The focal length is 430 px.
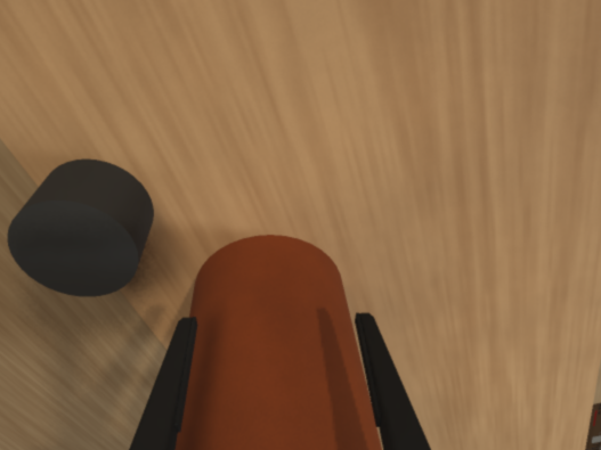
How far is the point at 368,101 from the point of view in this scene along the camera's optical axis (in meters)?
0.167

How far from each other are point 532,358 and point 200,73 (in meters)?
0.255

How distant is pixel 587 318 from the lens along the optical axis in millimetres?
255

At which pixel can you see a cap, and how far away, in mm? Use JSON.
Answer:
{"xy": [83, 229], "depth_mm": 153}

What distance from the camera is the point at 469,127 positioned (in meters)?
0.177

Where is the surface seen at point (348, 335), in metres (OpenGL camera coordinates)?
(0.019, -0.045, -0.174)

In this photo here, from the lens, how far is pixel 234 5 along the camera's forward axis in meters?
0.143

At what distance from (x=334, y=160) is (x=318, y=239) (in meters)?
0.042

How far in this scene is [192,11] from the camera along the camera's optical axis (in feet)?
0.470

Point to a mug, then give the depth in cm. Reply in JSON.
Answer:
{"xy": [275, 382], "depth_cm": 13.7}

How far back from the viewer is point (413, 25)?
0.153 m

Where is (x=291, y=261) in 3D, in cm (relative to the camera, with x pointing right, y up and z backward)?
(-0.4, -1.6, -18.8)

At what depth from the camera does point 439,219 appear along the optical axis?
204 mm

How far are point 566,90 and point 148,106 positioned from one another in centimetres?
16.1

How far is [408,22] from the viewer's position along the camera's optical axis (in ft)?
0.498

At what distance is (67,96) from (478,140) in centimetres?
16.2
